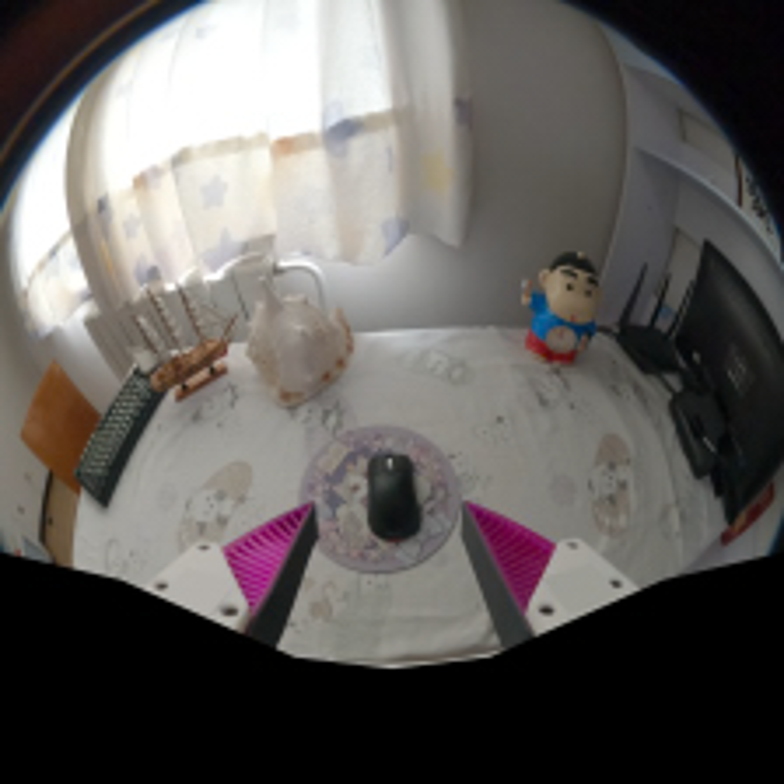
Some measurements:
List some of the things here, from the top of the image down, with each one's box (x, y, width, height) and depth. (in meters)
1. cartoon boy figurine: [522, 252, 76, 112], 0.449 m
2. wooden model ship: [133, 287, 105, 112], 0.476 m
3. round purple mouse pad: [301, 427, 161, 147], 0.420 m
4. black computer mouse: [368, 455, 52, 87], 0.358 m

